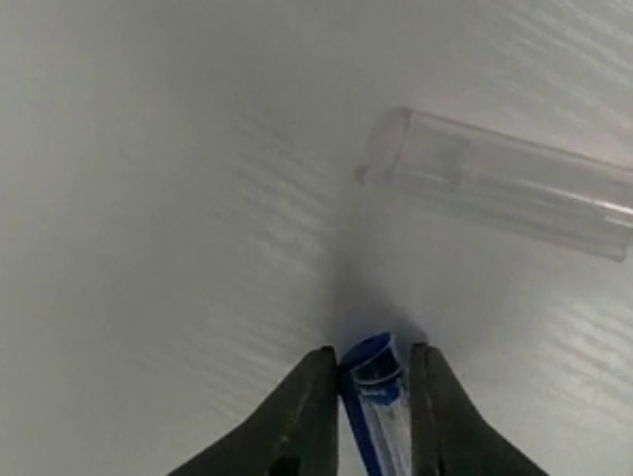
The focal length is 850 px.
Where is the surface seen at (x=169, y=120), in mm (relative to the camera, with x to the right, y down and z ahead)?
(-23, -19, 140)

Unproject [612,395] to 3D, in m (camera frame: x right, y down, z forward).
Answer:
(0.053, 0.028, 0.145)

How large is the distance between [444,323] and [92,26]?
75mm

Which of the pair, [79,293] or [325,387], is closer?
[325,387]

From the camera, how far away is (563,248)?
0.444ft

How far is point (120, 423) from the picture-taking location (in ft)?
0.558

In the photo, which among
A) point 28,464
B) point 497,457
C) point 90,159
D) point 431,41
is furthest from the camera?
point 28,464

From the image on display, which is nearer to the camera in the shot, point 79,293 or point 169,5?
point 169,5

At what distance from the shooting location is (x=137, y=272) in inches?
6.06

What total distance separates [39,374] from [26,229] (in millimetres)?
31

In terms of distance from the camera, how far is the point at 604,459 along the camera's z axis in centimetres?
15.2

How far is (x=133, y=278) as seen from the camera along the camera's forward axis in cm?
15.5

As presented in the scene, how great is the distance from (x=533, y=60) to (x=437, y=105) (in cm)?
1.6

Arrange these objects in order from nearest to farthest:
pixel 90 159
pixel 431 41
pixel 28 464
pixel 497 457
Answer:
pixel 497 457
pixel 431 41
pixel 90 159
pixel 28 464

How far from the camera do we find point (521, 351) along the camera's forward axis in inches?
5.72

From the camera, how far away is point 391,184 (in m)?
0.137

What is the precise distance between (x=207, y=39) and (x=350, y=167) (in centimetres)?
3.0

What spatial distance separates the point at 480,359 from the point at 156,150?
66 mm

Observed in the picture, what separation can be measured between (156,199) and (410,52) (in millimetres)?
50

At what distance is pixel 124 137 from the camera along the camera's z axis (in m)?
0.143

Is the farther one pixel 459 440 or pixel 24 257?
pixel 24 257

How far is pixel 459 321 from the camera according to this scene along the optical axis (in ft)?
0.476

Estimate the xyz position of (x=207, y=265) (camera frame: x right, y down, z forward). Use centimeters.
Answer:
(-1.9, 0.5, 15.0)
